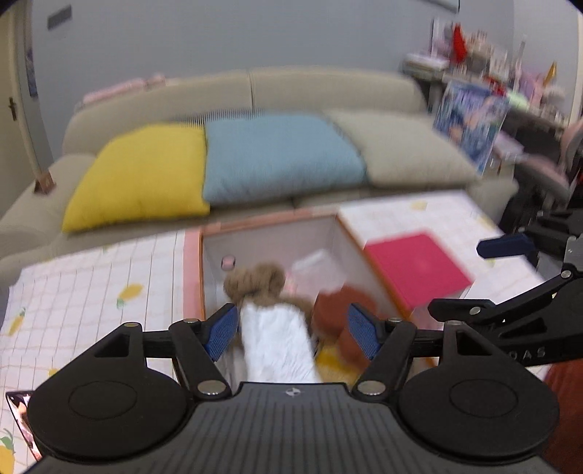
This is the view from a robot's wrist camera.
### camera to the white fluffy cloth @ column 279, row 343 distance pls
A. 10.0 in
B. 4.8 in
A

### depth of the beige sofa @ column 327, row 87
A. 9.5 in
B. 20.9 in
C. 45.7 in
C

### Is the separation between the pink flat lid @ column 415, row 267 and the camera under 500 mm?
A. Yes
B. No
A

